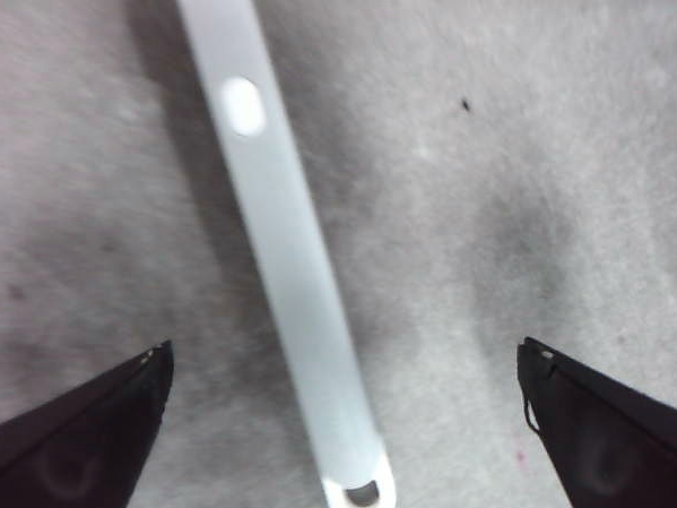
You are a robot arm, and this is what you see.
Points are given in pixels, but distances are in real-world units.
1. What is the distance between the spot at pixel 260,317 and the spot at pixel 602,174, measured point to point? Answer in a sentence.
Measured in 3D, the distance from the spot at pixel 260,317 to the spot at pixel 602,174 is 116mm.
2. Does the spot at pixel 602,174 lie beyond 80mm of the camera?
yes
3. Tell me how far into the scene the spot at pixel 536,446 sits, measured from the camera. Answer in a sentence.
The spot at pixel 536,446 appears at a camera distance of 155mm.
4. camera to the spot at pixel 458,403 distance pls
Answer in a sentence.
The estimated depth of the spot at pixel 458,403 from the camera is 155mm.
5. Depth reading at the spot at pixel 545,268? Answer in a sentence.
Along the camera's viewing axis, the spot at pixel 545,268 is 159mm out.
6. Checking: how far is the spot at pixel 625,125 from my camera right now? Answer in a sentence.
The distance from the camera to the spot at pixel 625,125 comes out to 164mm.
